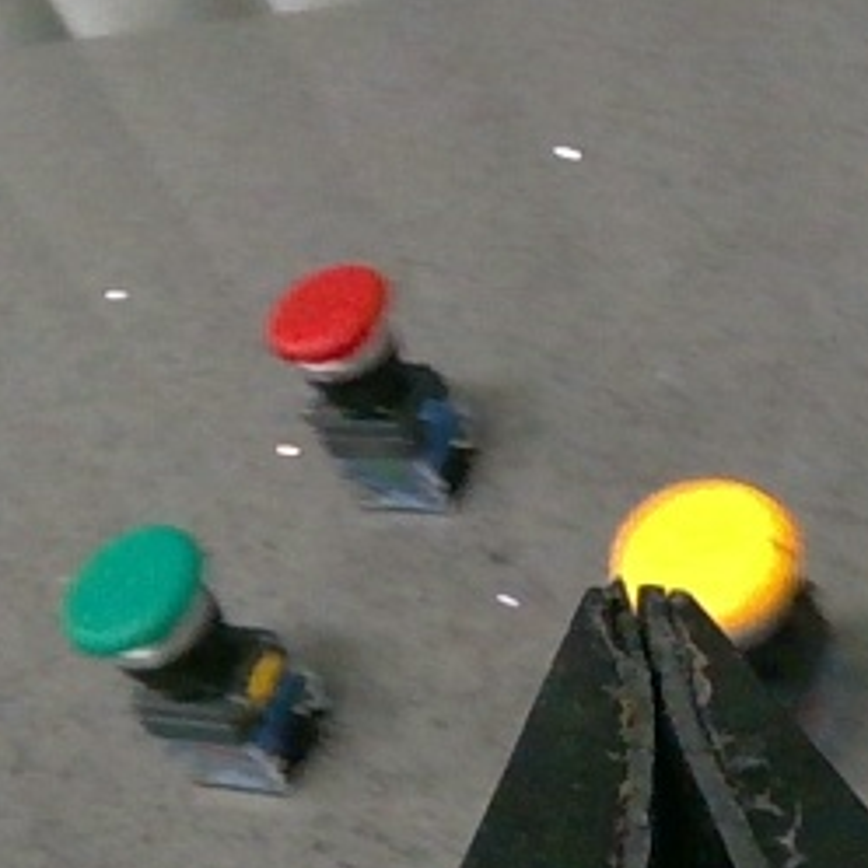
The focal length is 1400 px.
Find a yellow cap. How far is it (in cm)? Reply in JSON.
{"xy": [719, 544], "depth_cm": 29.4}
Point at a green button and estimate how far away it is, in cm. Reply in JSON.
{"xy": [134, 589], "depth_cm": 34.8}
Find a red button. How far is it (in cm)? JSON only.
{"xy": [327, 316], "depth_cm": 40.6}
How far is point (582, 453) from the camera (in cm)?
43.9
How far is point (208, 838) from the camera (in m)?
0.378
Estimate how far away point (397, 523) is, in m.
0.442
